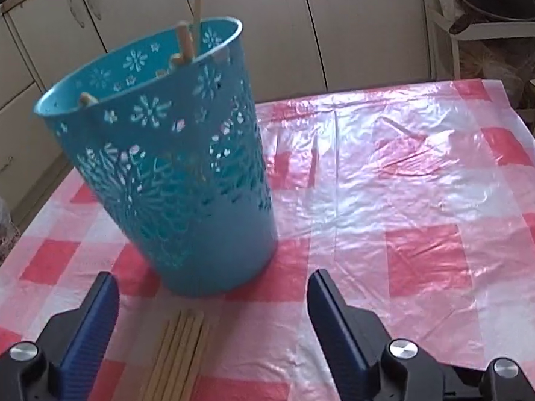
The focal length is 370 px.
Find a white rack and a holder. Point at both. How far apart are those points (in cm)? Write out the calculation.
White rack: pixel (505, 28), depth ~ 64.0 cm
Holder: pixel (166, 157), depth ~ 17.6 cm
Offset across the image ~ 83.4 cm
Depth offset = 64.0 - 17.6 = 46.4 cm
Total distance = sqrt(offset across the image**2 + depth offset**2) = sqrt(83.4**2 + 46.4**2) = 95.4 cm
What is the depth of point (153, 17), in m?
1.127
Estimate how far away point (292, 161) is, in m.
0.339
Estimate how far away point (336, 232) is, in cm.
25.5
